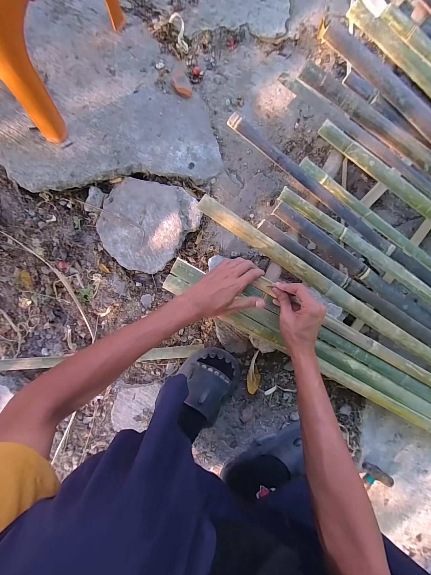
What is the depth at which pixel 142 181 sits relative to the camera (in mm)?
537

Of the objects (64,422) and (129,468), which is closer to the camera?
(129,468)

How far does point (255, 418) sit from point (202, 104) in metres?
0.78

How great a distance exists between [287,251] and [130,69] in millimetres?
524

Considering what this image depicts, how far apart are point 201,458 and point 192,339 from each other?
324 mm

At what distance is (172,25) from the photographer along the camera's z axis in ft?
1.75

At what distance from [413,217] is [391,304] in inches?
9.05

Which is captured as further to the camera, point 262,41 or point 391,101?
point 262,41

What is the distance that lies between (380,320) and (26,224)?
800mm

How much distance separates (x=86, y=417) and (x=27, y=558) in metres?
0.55

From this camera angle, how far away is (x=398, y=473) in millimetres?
628

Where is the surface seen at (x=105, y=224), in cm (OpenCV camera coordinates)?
(-24.8, -14.1, 54.2)

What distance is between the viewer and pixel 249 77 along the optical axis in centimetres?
54.9

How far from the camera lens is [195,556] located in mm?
198

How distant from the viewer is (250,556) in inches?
10.76

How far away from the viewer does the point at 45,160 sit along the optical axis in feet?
1.61

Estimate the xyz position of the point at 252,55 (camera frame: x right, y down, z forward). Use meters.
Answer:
(0.083, -0.528, 0.546)

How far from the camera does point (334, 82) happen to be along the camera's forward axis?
46.7 cm

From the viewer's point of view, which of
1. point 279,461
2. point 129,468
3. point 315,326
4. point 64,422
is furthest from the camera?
point 64,422

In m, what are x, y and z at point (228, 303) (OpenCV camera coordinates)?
(0.024, 0.031, 0.450)

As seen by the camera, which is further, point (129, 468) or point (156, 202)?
point (156, 202)

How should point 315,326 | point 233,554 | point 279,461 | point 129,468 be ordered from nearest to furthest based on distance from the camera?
point 129,468, point 233,554, point 315,326, point 279,461

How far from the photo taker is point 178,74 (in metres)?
0.54
